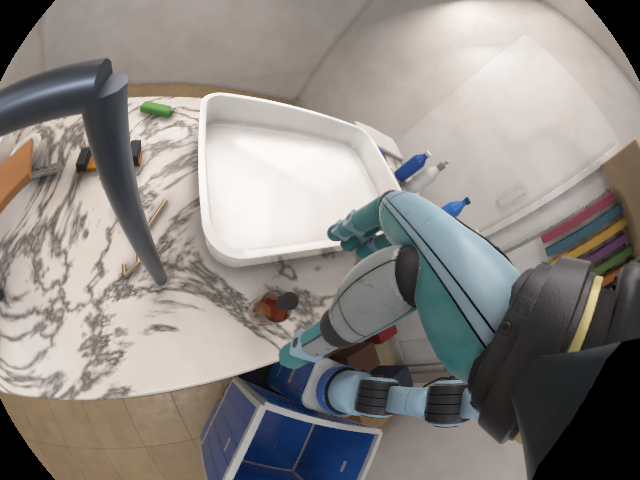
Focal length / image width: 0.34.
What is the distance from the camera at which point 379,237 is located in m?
0.219

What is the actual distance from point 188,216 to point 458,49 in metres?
1.902

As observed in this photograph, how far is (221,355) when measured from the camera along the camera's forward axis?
0.312m

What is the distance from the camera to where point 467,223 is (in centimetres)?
114.9

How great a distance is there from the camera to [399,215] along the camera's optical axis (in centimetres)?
10.5

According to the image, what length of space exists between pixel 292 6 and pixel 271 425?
3.359 metres

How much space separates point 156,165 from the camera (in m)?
0.373

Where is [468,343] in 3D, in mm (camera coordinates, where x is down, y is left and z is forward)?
(30, -44, 48)

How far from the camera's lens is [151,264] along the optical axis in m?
0.215

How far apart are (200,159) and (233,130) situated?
250 millimetres

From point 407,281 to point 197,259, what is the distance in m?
0.387

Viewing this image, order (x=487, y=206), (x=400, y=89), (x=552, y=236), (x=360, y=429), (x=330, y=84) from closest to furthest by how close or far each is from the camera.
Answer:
(x=360, y=429) < (x=552, y=236) < (x=487, y=206) < (x=400, y=89) < (x=330, y=84)

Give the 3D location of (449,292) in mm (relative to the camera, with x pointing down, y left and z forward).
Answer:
(17, -41, 59)

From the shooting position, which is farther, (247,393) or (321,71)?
(321,71)

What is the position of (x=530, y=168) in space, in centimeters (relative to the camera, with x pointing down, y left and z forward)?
(-40.8, -120.1, 75.8)

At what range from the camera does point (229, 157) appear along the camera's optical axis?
1.586 feet

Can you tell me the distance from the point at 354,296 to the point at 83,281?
454mm

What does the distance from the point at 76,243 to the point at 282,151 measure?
580 mm

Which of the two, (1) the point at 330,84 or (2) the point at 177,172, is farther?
(1) the point at 330,84

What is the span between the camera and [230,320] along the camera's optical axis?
34.9cm

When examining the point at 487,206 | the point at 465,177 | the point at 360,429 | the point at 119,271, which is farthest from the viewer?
the point at 465,177

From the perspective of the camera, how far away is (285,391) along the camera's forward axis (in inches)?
28.67

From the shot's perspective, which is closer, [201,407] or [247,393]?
[247,393]
